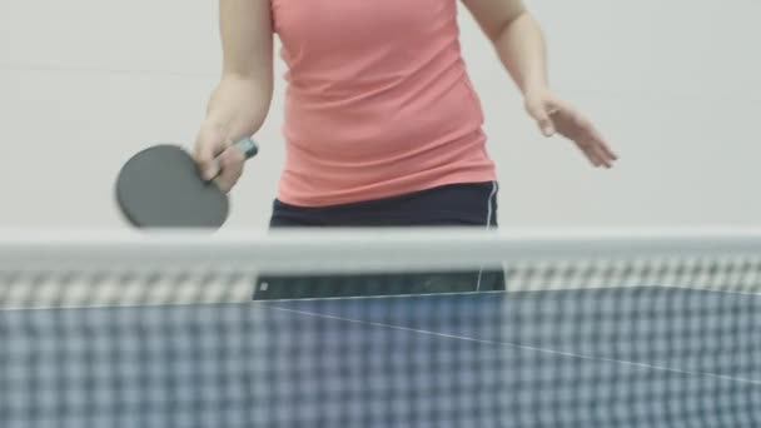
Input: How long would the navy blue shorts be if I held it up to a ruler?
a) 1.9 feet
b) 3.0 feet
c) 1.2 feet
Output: c
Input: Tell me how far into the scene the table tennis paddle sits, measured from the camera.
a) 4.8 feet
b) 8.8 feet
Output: b
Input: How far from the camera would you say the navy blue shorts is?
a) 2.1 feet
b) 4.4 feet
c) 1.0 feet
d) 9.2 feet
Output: d
